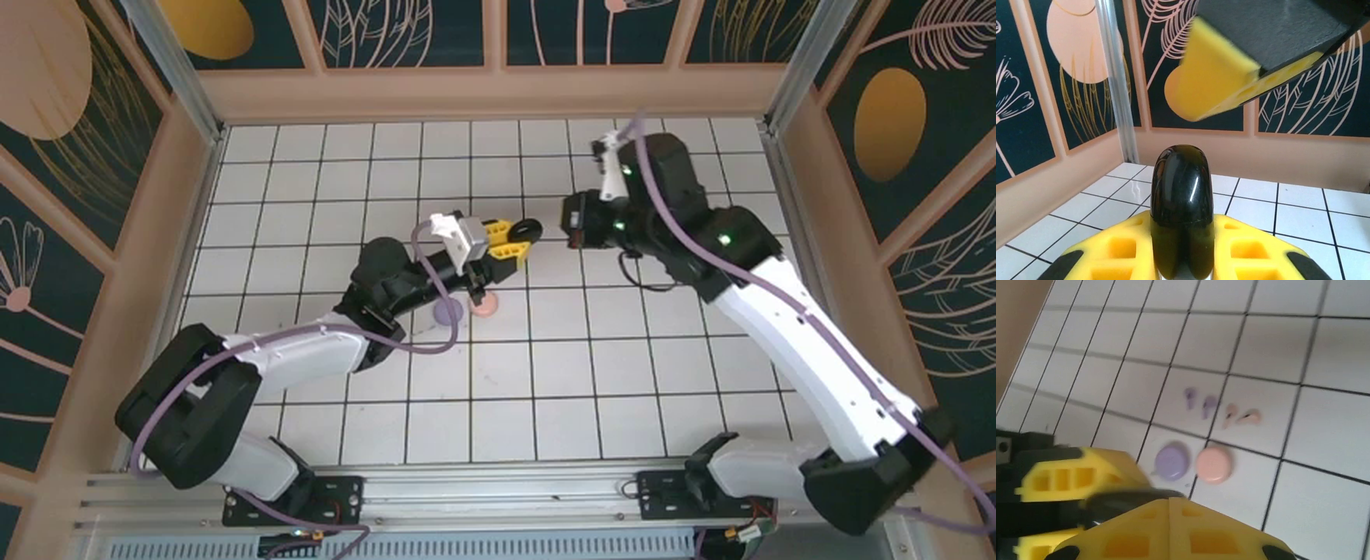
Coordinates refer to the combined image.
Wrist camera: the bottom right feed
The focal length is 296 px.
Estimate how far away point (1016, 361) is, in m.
0.69
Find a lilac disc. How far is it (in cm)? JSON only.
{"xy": [1171, 460], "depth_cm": 41.2}
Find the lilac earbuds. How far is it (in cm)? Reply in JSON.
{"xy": [1191, 397], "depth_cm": 44.9}
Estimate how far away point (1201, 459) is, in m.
0.39
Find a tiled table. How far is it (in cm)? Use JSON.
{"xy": [1342, 358], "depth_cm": 36.7}
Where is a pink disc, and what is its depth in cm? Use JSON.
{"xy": [1213, 465], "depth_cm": 38.3}
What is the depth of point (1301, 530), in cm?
33.2
